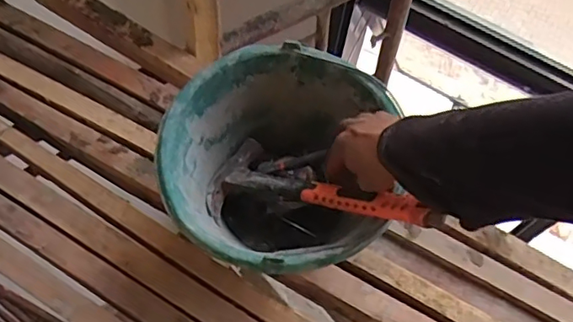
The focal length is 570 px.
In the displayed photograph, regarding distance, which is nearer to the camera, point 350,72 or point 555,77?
point 350,72

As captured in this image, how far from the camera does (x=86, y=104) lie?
859 mm

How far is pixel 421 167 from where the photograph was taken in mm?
486

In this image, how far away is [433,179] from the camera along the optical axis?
48.4 cm

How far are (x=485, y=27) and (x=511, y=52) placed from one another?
3.21 inches

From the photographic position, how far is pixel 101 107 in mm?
859

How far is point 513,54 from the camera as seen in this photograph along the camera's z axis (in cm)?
129.0

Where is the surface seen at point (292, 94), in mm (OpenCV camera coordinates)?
(8, -86, 735)

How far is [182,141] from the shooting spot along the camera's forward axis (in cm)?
61.0

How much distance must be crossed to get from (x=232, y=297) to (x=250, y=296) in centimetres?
2.5

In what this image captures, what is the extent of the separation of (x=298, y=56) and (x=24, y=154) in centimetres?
45.2

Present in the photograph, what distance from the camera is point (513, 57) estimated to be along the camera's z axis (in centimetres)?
129.6

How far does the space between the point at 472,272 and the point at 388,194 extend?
0.823ft

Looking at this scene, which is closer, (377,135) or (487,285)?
(377,135)

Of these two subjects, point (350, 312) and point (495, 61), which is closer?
point (350, 312)

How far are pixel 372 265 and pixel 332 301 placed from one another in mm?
72

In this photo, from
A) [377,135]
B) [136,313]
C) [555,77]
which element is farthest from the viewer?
[555,77]

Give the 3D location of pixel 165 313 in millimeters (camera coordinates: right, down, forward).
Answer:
(-158, 200, 740)

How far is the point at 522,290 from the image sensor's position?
29.05 inches

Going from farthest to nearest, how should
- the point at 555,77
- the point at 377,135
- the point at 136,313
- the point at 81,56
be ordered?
the point at 555,77 > the point at 81,56 > the point at 136,313 > the point at 377,135

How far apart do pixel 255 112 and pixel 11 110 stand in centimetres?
38.7

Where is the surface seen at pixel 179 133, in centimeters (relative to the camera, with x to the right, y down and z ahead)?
(-11.5, -3.0, 60.9)

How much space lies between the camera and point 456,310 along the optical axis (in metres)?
0.73
